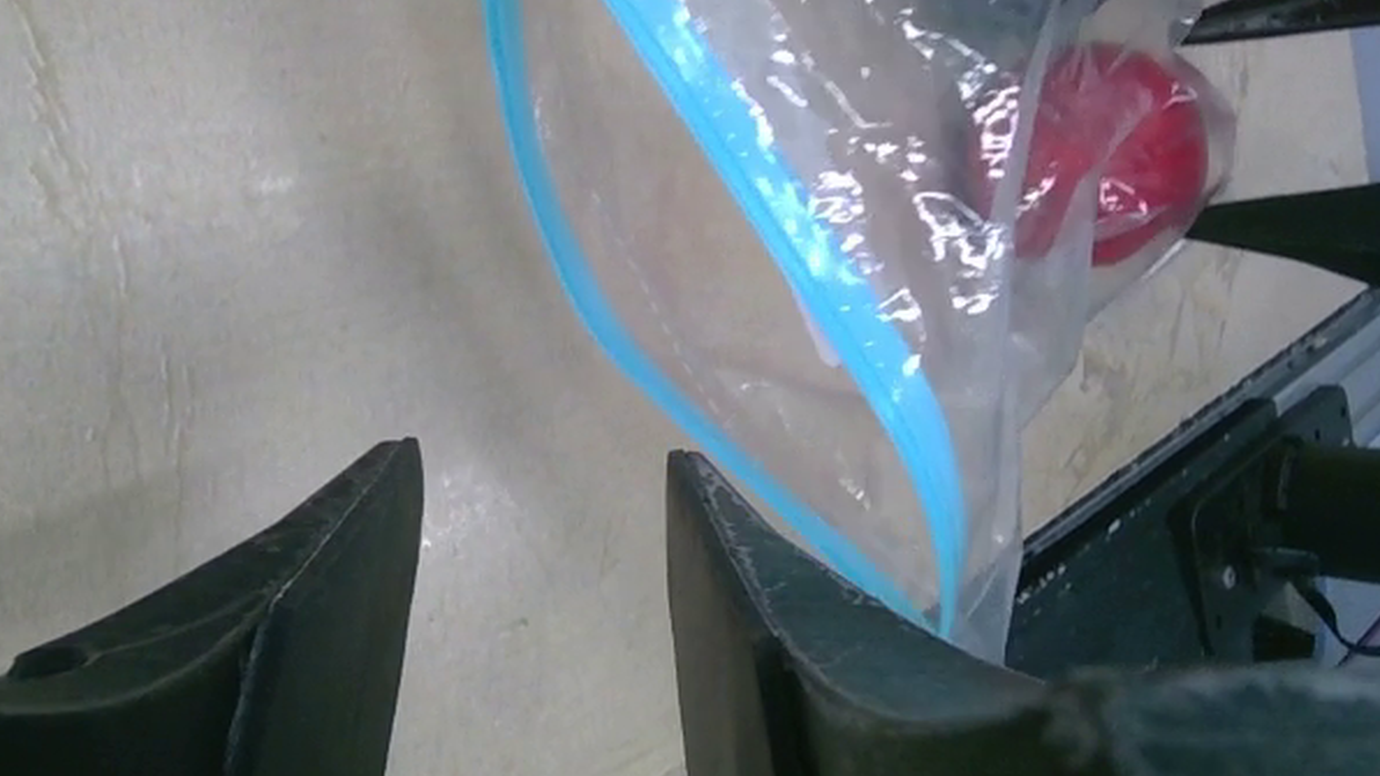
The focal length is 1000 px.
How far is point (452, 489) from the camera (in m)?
0.228
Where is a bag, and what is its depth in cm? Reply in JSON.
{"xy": [876, 133], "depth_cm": 22.6}
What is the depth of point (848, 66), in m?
0.227
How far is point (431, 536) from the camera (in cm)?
22.5
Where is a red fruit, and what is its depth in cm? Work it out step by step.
Location: (1114, 86)
Edge pixels: (1102, 264), (1136, 51)
Span in the image = √((1136 - 1102)² + (264 - 51)²) = 216 px
Physical span ≈ 6.4 cm
Depth = focal length · physical span / span in the image = 1000 · 6.4 / 216 = 29.6 cm
